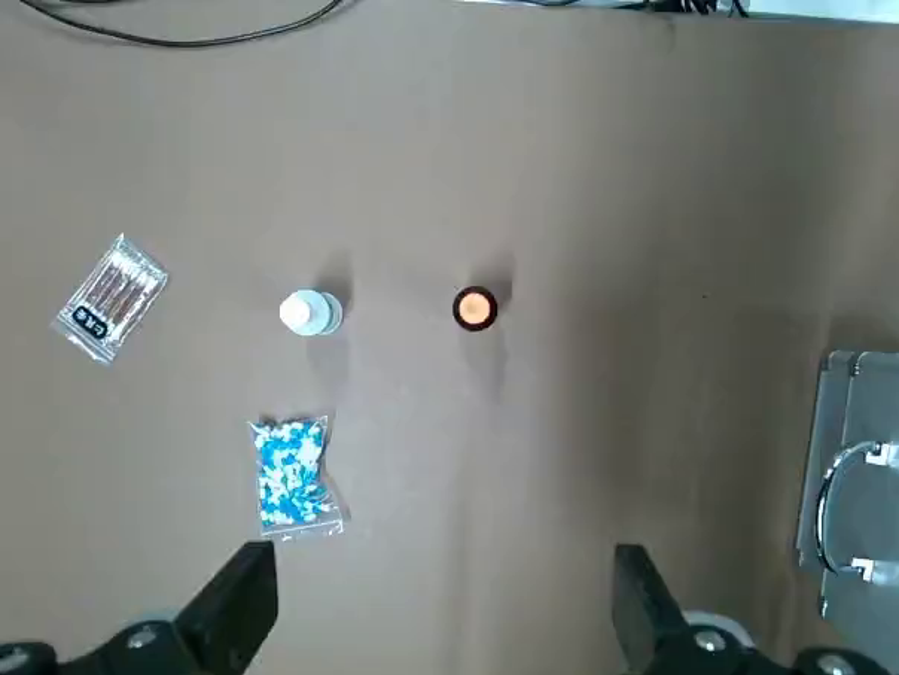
depth from camera for the white bottle
(in millimeters) Digits only.
=> 549
I'm trying to aim at the white bottle — tell me the sideways and up/down shift. (in millimeters) Digits only. Positive means right and up.
=> (-160, +51)
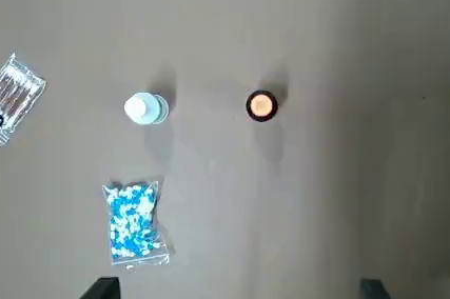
depth from camera for the white bottle
(in millimeters) Digits only.
=> 557
I'm trying to aim at the white bottle — tell me the sideways and up/down shift. (in millimeters) Digits only. Use signs: + is right and up.
=> (-158, +61)
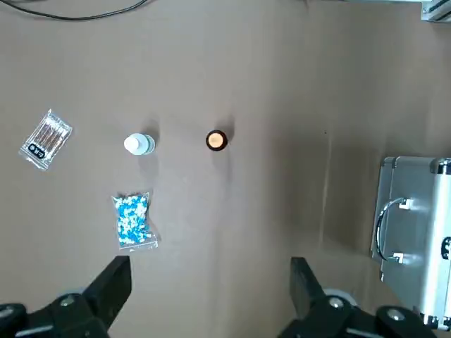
depth from camera for the white bottle
(in millimeters) Digits only.
=> 554
I'm trying to aim at the white bottle — tell me the sideways and up/down shift. (in millimeters) Digits only. Use signs: + is right and up.
=> (-178, +58)
